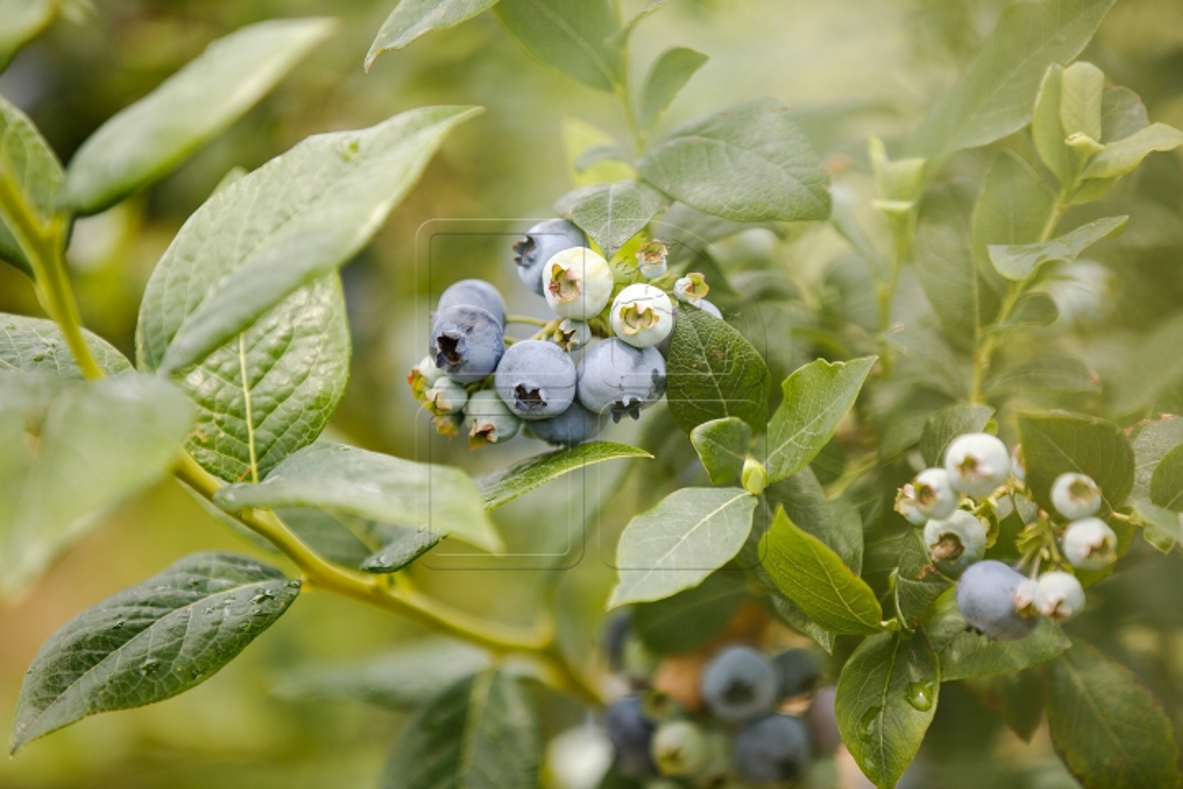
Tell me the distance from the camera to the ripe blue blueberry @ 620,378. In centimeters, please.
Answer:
About 20.2 centimeters
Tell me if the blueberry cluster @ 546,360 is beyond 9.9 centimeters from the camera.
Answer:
Yes
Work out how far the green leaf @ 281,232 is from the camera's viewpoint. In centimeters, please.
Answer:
About 18.0 centimeters
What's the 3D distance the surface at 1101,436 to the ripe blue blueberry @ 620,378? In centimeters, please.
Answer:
About 7.9 centimeters
